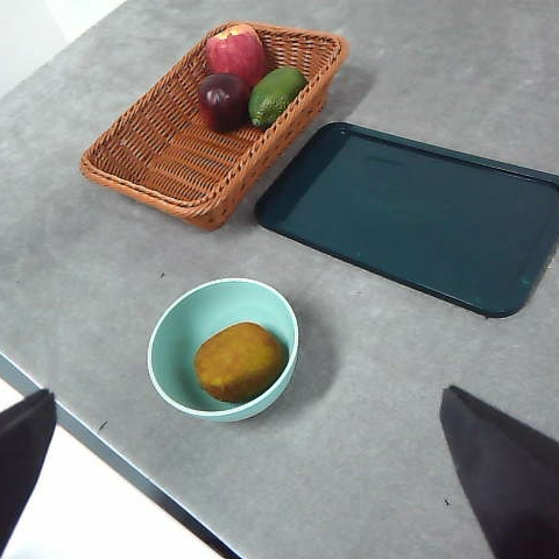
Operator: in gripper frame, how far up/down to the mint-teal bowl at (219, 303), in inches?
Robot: Move the gripper 4.3 inches down.
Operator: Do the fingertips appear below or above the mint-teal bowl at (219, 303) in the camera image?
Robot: The fingertips appear below the mint-teal bowl at (219, 303) in the camera image.
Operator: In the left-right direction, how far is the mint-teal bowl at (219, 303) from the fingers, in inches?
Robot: I'd say 1.0 inches to the left.
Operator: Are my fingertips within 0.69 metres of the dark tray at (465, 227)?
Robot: yes
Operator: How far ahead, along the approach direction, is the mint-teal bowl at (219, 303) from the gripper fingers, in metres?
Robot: 0.306 metres from the fingertips.
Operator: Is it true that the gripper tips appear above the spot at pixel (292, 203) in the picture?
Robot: No.
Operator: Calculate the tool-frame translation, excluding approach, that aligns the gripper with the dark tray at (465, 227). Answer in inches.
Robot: Move 7.6 inches to the right and 2.2 inches down.
